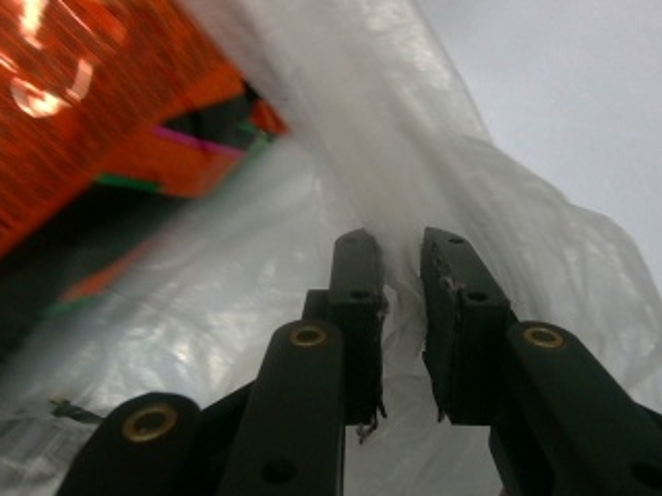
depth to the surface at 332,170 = 0.130 m.
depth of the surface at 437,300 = 0.085 m.
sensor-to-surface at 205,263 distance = 0.109 m.
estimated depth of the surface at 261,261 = 0.111 m.
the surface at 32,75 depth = 0.083 m.
